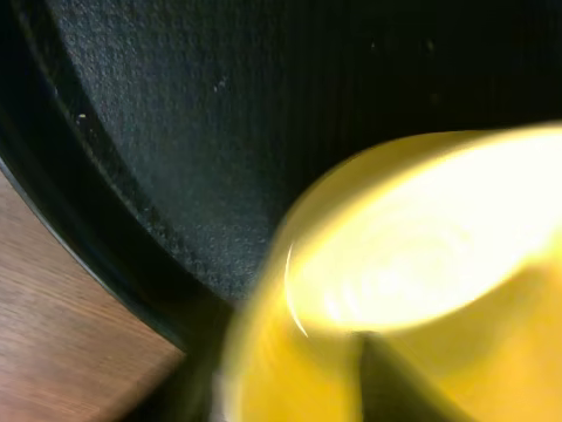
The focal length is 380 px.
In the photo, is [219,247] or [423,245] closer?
[423,245]

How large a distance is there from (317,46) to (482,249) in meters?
0.08

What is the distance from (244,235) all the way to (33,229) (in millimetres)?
88

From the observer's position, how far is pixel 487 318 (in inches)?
4.80

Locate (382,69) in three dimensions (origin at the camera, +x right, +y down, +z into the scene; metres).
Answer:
(0.031, -0.043, 0.115)

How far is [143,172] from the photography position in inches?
5.40

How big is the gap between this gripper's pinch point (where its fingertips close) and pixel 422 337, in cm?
5.4

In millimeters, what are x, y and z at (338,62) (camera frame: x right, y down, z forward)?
(18, -45, 115)

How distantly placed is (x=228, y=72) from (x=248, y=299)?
88mm

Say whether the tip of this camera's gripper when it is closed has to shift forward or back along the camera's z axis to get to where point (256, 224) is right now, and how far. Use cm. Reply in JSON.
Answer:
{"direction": "forward", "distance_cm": 4.7}

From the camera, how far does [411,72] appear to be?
0.375ft

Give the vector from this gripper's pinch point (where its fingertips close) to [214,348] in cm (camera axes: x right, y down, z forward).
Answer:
(-1.5, -0.5, -1.4)

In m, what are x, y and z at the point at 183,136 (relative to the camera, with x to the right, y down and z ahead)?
(-0.033, -0.025, 0.130)

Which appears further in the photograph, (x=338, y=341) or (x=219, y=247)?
(x=219, y=247)

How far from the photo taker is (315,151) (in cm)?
12.8

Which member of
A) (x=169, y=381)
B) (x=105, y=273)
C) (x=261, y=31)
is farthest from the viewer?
(x=105, y=273)

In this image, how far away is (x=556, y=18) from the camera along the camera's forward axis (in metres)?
0.10

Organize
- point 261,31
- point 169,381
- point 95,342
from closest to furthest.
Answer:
point 169,381 → point 261,31 → point 95,342

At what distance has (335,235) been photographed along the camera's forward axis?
0.11m

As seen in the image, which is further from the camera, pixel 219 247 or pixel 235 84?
pixel 219 247

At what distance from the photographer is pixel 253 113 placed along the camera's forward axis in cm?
12.4

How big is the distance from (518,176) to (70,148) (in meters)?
0.14

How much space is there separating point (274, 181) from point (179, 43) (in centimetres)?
5.3

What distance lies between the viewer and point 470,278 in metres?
0.12

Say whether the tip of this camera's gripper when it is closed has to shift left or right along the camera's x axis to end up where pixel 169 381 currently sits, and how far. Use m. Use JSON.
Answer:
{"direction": "left", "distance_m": 0.020}

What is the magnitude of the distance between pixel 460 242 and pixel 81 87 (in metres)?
0.13

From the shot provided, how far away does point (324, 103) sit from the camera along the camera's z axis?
121 millimetres
